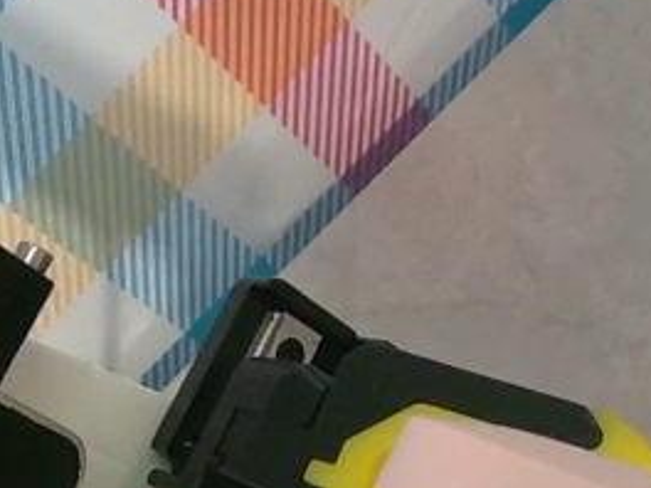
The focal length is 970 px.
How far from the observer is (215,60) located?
2.256 feet

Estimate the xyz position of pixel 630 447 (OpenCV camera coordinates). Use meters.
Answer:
(0.037, 0.025, 0.114)

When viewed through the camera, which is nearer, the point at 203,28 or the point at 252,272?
the point at 203,28

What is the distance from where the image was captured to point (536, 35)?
2.217 ft

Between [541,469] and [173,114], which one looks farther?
[173,114]

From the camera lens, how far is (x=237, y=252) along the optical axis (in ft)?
2.49

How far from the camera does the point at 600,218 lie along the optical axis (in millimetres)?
531

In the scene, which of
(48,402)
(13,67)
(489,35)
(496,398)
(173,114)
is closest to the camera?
(496,398)

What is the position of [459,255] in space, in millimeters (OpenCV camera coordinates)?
(83, 7, 592)

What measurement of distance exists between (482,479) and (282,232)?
0.69 m

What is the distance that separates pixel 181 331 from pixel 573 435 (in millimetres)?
675

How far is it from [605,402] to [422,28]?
36.6 cm

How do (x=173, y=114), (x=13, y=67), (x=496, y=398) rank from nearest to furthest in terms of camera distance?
(x=496, y=398)
(x=13, y=67)
(x=173, y=114)

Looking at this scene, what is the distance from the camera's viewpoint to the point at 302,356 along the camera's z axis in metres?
0.16

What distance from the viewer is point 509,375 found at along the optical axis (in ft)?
1.67

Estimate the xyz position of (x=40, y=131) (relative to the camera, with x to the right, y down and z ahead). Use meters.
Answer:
(-0.191, -0.075, 0.669)

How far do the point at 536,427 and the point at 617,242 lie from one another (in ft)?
1.36

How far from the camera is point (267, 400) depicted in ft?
0.47

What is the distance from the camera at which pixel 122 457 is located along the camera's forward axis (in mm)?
156

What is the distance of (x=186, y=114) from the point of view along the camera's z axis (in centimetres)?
69.7

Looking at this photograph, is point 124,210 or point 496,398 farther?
point 124,210

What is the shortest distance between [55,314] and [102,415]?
1.976 ft

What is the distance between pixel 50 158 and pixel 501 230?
31.5 cm
